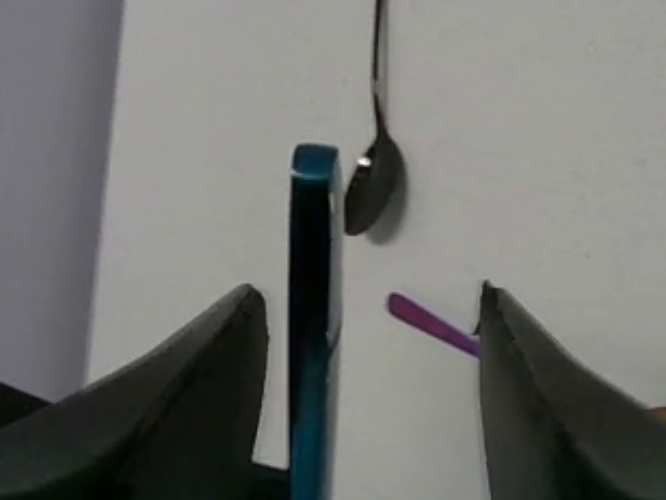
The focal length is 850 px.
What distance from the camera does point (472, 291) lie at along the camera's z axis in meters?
0.387

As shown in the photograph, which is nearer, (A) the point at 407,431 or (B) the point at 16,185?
(A) the point at 407,431

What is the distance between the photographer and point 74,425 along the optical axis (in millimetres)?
89

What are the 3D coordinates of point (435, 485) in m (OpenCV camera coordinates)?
(0.049, 0.110, 0.400)

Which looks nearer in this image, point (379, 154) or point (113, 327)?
point (379, 154)

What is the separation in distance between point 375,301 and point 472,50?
137mm

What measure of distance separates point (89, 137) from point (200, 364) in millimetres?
701

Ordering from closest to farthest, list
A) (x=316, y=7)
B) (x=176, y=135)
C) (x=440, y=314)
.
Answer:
(x=440, y=314), (x=316, y=7), (x=176, y=135)

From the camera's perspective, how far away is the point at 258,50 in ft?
1.806

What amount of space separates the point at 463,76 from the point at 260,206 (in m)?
0.183

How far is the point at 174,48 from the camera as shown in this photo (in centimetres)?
64.9

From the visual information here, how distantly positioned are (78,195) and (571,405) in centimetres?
72.7

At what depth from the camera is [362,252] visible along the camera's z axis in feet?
1.484

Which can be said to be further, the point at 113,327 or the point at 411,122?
the point at 113,327

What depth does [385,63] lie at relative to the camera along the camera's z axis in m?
0.446

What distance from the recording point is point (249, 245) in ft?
1.782

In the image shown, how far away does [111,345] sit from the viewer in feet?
2.317

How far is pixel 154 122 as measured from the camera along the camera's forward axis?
668mm

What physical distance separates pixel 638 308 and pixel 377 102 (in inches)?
7.37

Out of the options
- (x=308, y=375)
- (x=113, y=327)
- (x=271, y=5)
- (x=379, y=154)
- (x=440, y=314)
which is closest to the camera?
(x=308, y=375)

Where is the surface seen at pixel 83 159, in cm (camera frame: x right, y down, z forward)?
(-22.0, -8.1, 77.0)

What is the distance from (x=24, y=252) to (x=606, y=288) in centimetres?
56.0

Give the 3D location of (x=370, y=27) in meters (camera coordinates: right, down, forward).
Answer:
(0.021, -0.122, 0.458)
